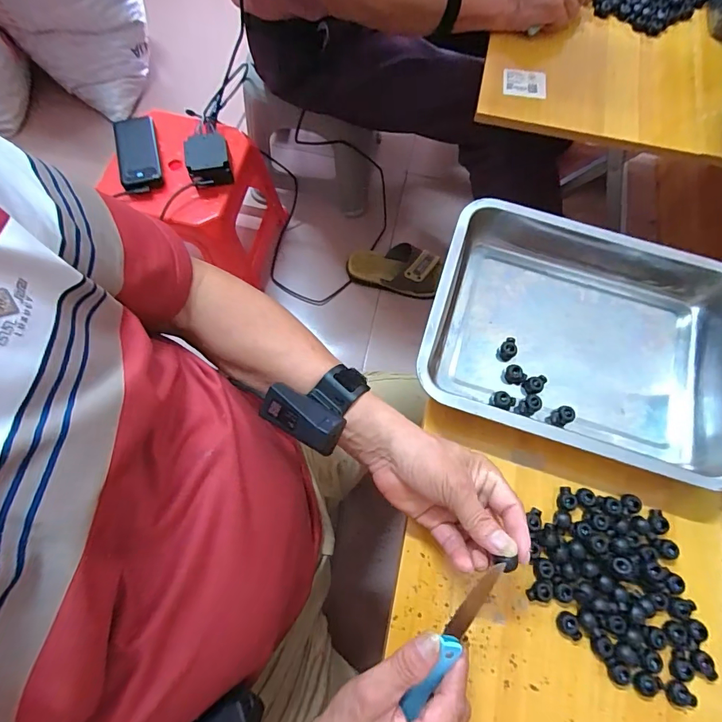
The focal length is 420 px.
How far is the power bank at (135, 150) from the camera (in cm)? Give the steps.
Edges: (132, 118), (143, 193)
Actual span ≈ 14.0 cm
Apparent span = √((143 - 132)² + (193 - 118)²) = 76 px
Depth = focal length · actual span / apparent span = 420 · 14.0 / 76 = 77.4 cm
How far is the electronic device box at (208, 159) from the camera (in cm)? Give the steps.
Edges: (208, 132), (207, 187)
Actual span ≈ 10.2 cm
Apparent span = √((208 - 207)² + (187 - 132)²) = 55 px
Depth = focal length · actual span / apparent span = 420 · 10.2 / 55 = 77.9 cm
